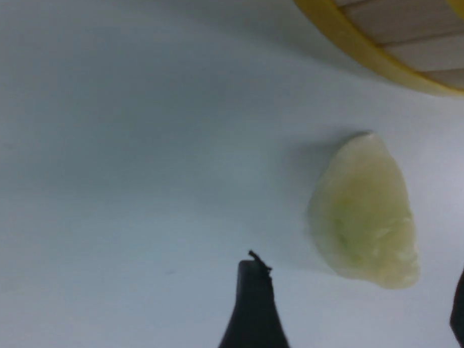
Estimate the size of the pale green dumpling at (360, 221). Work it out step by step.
Real span ≈ 5.3 cm
Endpoints: (344, 145), (374, 282)
Span in the image = √((374 - 344)² + (282 - 145)²) = 140 px
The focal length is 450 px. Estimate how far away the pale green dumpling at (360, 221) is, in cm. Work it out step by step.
Distance from the camera = focal length · real span / span in the image = 450 · 5.3 / 140 = 17.0 cm
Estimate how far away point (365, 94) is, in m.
0.168
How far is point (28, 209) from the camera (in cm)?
13.9
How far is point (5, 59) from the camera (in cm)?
13.1
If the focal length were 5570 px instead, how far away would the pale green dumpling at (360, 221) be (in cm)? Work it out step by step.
Distance from the camera = focal length · real span / span in the image = 5570 · 5.3 / 140 = 210.9 cm
